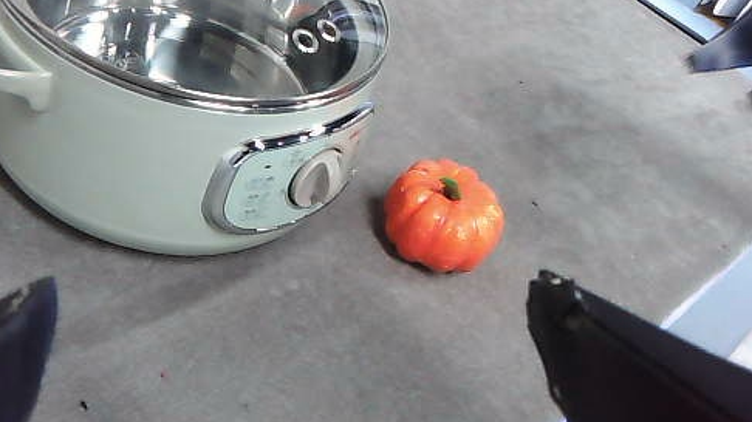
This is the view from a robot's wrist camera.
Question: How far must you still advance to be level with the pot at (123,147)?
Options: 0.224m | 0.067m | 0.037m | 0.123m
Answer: 0.224m

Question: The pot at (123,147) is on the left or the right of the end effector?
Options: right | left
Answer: left

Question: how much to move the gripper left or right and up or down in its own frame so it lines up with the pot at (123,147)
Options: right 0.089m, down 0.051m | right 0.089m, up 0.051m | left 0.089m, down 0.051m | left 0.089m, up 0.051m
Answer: left 0.089m, down 0.051m

